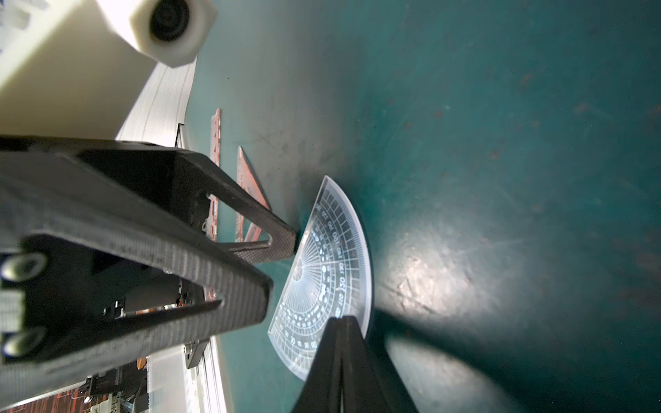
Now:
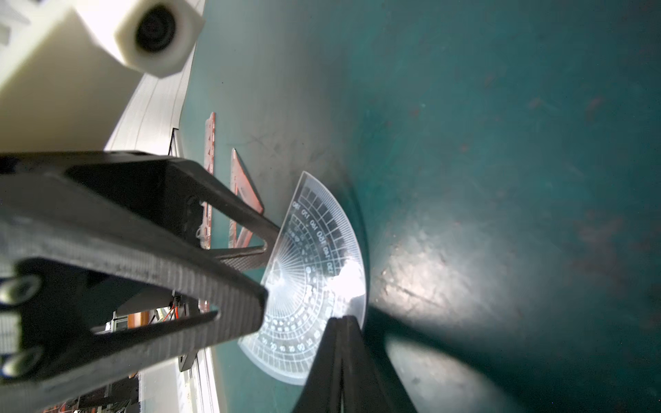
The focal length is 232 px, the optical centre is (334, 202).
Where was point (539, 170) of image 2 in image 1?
[585, 186]
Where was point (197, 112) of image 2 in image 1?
[203, 112]
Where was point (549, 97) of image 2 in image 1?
[599, 102]
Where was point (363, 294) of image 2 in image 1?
moved
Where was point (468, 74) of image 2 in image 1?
[499, 76]
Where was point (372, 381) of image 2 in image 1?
on the gripper
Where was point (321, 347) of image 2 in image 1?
on the gripper
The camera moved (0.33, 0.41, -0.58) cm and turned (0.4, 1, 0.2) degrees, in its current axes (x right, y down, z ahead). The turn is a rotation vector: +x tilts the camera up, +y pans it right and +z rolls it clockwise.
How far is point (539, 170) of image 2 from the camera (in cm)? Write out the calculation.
In image 1: (585, 186)
Lens distortion: small
Without the rotation = (585, 186) rotated by (-0.4, -1, -0.2) degrees = (576, 187)
Disparity in x = 576 - 539 = 37 px
Pixels from centre = 576 - 334 = 242 px
Depth = (focal length * move right - pixels from centre * move ahead) / disparity = (232 * 0.33 - 242 * (-0.58)) / 37 = (76.56 - (-140.36)) / 37 = 216.92 / 37 = 5.9 cm
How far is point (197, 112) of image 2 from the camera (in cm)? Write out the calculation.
In image 1: (203, 112)
Lens distortion: small
Without the rotation = (203, 112) rotated by (-0.4, -1, -0.2) degrees = (198, 113)
Disparity in x = 198 - 197 = 1 px, too small to triangulate
Depth by eye: about 34.3 cm
